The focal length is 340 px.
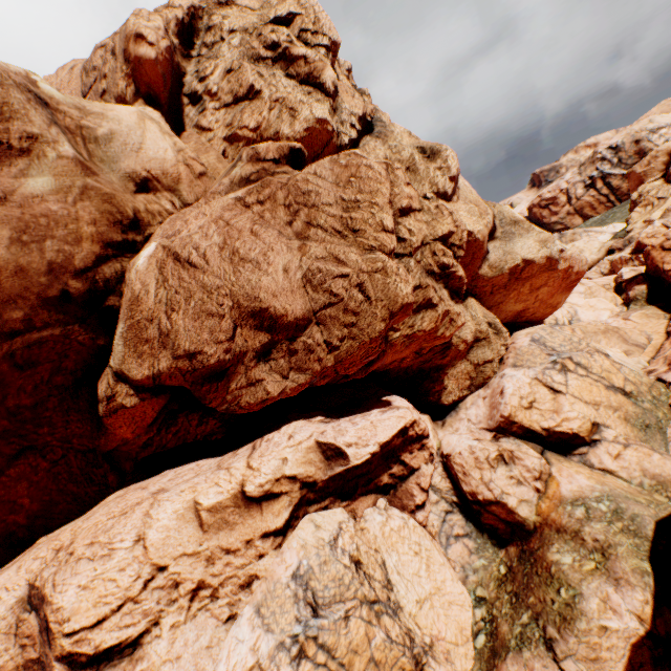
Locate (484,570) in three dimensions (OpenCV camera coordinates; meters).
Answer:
(6.08, 9.59, 13.66)

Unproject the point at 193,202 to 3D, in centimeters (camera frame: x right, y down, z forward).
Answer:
(-591, -552, 1395)

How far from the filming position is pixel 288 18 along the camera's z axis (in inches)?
648

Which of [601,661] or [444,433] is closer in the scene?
[601,661]

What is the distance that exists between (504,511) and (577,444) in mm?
4106

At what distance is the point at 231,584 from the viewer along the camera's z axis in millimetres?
9906

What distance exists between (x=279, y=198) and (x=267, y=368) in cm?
612

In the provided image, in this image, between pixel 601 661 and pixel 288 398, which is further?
pixel 288 398

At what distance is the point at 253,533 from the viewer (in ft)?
33.9

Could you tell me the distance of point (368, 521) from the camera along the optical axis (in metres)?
13.0

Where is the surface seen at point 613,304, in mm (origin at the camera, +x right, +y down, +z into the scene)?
(19770, -2197, 23828)

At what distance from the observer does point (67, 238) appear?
9680 mm

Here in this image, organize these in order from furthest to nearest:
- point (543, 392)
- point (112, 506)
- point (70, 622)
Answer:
1. point (543, 392)
2. point (112, 506)
3. point (70, 622)

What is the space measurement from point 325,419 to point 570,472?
9.75 meters

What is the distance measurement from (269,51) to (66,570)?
69.5ft

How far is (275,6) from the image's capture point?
17062 millimetres

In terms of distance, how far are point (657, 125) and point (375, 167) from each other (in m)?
97.4

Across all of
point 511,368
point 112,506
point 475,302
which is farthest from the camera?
point 475,302

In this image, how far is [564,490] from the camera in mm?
12406

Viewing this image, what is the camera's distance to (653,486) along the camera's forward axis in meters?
11.9

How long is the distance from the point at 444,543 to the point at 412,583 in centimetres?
273

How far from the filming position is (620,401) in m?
14.6

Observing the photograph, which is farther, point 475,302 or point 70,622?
point 475,302
